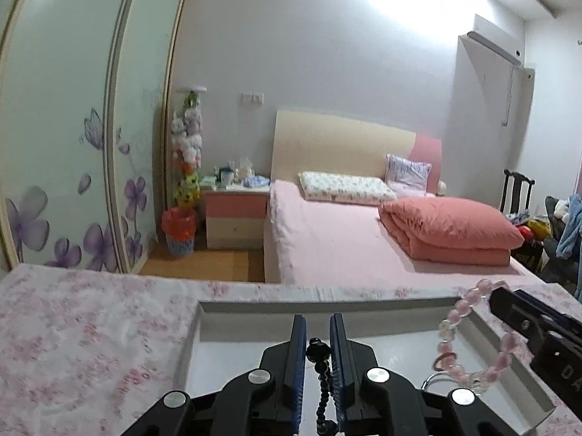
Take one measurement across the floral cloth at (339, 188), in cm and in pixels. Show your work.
Physical size ≈ 65.9 cm
Endpoints: (301, 185), (395, 193)
Apparent size = √((395 - 301)² + (193 - 185)²) = 94 px
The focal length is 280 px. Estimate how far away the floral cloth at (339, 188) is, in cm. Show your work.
Depth = focal length · physical size / apparent size = 280 · 65.9 / 94 = 196.3 cm
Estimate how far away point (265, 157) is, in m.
2.03
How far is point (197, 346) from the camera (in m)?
0.24
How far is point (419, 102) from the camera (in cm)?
202.6
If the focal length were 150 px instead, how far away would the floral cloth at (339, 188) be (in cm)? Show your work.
Depth = focal length · physical size / apparent size = 150 · 65.9 / 94 = 105.2 cm
